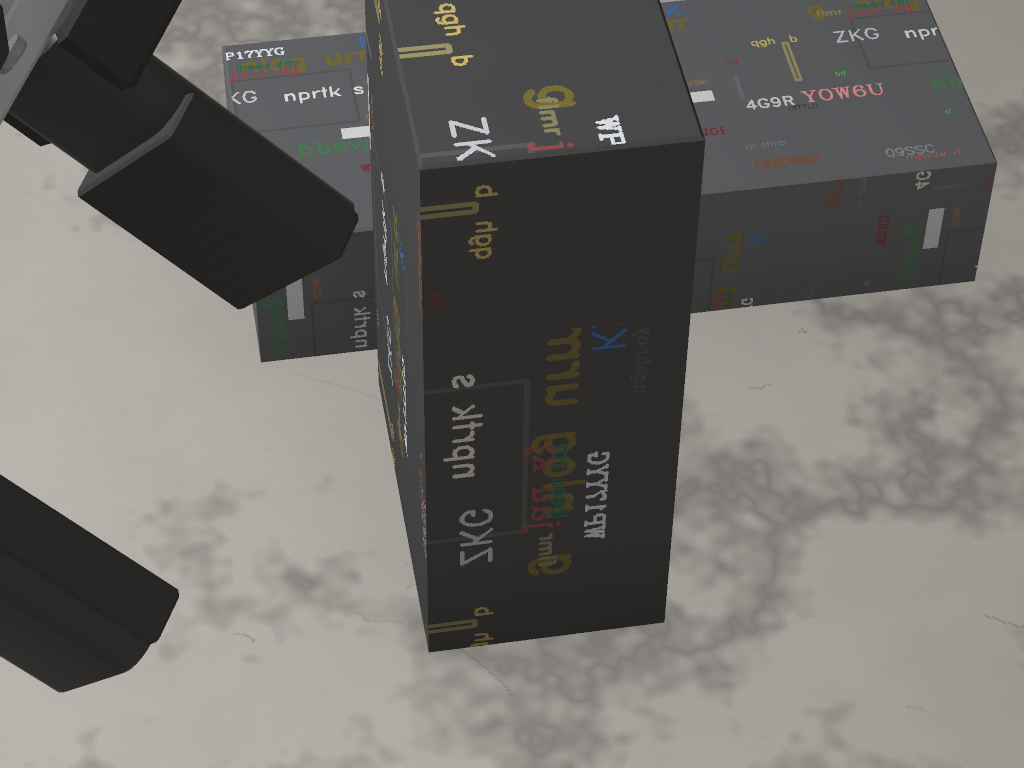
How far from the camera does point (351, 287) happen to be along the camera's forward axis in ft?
2.400

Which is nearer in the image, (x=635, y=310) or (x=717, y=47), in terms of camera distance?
(x=635, y=310)

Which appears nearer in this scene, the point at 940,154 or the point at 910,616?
the point at 910,616

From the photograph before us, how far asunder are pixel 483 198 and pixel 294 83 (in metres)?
0.203

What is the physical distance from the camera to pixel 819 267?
2.484 ft

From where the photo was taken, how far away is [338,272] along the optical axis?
727mm

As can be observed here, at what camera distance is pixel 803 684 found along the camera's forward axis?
674 millimetres

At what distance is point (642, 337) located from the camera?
607mm

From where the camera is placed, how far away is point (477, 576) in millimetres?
659

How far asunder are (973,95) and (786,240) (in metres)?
0.117

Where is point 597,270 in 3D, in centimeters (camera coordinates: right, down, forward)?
(1.9, -2.5, 58.9)

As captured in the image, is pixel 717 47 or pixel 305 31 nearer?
pixel 717 47

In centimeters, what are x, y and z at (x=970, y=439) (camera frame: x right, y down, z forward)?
(12.5, 1.5, 73.1)

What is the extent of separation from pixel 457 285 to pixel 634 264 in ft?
0.129

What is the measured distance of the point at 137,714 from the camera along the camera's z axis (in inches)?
26.18

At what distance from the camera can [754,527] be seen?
2.326ft

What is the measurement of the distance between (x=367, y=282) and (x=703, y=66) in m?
0.118
